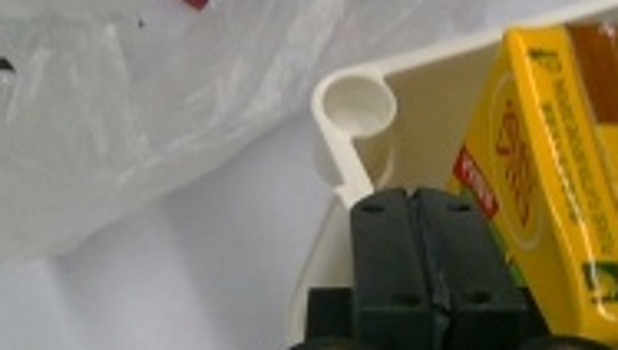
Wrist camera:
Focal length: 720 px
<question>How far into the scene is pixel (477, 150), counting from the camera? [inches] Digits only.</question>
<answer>5.8</answer>
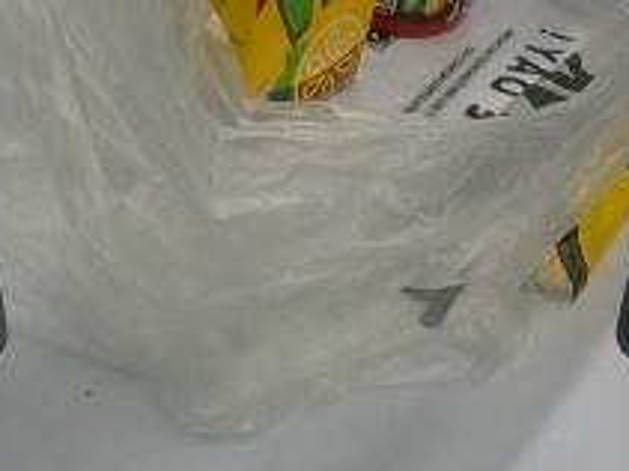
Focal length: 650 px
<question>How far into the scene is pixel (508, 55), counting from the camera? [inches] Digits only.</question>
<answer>10.4</answer>
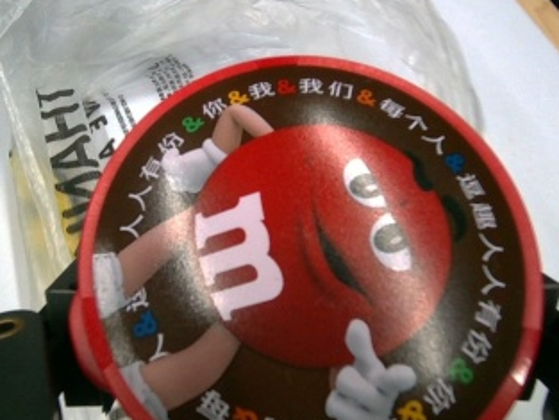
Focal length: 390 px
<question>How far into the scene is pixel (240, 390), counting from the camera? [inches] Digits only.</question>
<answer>2.5</answer>
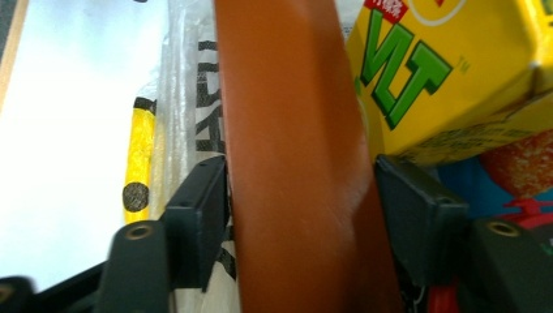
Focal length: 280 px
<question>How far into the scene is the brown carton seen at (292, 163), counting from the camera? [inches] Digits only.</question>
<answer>3.3</answer>
